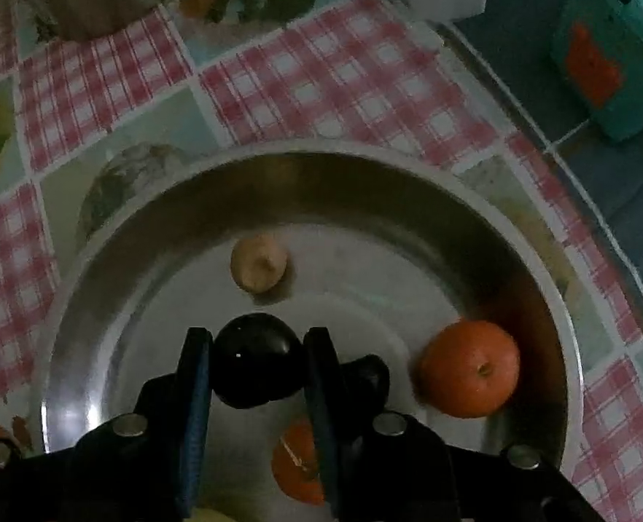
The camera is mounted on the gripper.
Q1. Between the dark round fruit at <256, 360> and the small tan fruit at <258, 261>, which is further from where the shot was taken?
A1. The small tan fruit.

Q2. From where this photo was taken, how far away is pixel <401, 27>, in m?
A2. Approximately 0.234 meters.

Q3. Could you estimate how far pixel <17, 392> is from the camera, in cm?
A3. Approximately 20.3 centimeters.

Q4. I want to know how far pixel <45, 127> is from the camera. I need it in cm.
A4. Approximately 24.5 centimeters.

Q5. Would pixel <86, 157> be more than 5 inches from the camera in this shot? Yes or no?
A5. Yes.

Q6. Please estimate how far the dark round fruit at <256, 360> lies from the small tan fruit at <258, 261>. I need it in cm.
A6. Approximately 7.8 centimeters.

